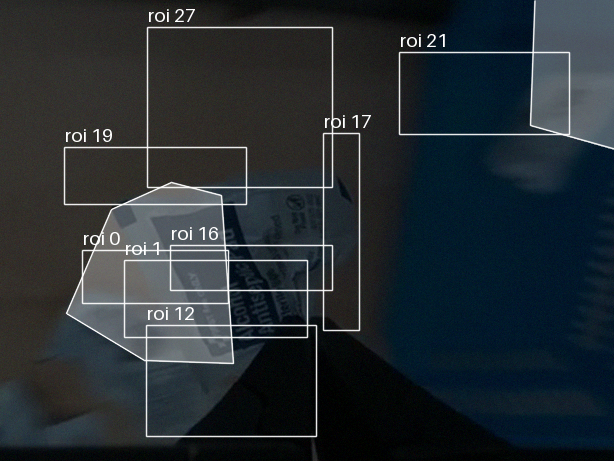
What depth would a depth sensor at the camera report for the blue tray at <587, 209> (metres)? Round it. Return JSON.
{"result_m": 0.23}
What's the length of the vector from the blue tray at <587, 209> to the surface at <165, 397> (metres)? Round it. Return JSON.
{"result_m": 0.19}
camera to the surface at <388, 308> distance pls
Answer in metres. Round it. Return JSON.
{"result_m": 0.22}
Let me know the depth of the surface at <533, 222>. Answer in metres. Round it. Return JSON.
{"result_m": 0.23}
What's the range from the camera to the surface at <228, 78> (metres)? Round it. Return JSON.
{"result_m": 0.19}
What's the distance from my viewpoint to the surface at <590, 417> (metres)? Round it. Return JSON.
{"result_m": 0.21}
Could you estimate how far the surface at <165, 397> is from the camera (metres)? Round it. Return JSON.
{"result_m": 0.21}
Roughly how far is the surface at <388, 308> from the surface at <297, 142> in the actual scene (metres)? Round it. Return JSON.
{"result_m": 0.08}
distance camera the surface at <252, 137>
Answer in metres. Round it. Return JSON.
{"result_m": 0.19}
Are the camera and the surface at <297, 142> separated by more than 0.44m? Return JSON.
{"result": false}
